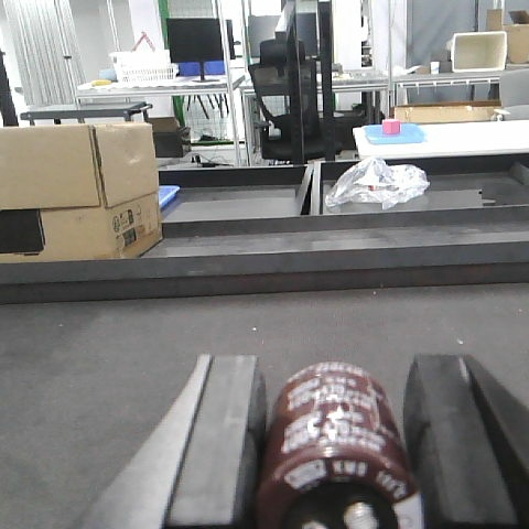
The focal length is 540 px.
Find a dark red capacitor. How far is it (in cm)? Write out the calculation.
Pixel: (333, 442)
Edge pixels: (266, 445), (402, 445)
Span in pixels = 402 - 266 = 136 px
True span ≈ 2.5 cm
Depth = focal length * true span / span in pixels = 540 * 2.5 / 136 = 9.9 cm
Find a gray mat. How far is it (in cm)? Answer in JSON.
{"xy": [94, 332], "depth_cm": 84.1}
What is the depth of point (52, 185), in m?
0.882
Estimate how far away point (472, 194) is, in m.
1.654
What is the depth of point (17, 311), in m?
0.913
